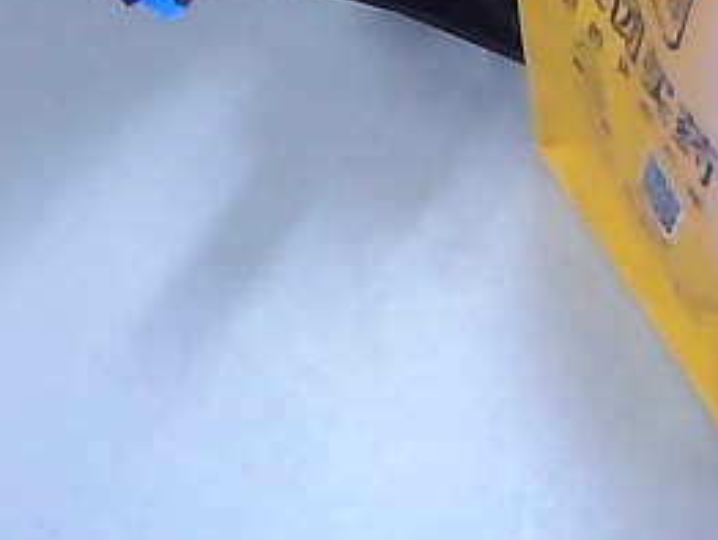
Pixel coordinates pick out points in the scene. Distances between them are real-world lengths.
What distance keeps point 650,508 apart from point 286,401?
0.265 feet

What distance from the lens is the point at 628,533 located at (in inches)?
9.85

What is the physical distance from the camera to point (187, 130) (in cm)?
31.1

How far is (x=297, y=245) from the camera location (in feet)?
0.957

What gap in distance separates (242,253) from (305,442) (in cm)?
4.9

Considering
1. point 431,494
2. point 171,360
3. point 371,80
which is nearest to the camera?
point 431,494

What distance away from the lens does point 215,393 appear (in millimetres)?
279

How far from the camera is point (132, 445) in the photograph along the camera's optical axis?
0.277 metres

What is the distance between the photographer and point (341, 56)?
0.313 metres

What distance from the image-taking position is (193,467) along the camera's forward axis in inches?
10.73

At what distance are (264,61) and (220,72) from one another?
11 mm

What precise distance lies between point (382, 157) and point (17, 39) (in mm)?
107

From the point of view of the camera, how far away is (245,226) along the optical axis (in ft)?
0.972

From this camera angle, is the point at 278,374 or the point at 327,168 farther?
the point at 327,168

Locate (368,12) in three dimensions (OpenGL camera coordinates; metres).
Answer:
(0.002, 0.066, -0.317)

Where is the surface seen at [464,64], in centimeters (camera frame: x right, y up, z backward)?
(2.6, 5.1, -30.5)

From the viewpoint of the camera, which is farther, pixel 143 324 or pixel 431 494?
pixel 143 324

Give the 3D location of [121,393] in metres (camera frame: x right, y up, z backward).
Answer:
(-0.052, -0.027, -0.283)

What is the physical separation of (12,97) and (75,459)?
10.1 cm

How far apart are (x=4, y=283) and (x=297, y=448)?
0.084m

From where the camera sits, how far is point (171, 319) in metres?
0.289

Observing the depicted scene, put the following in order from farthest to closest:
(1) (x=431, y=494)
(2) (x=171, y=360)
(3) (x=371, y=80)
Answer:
(3) (x=371, y=80) > (2) (x=171, y=360) > (1) (x=431, y=494)
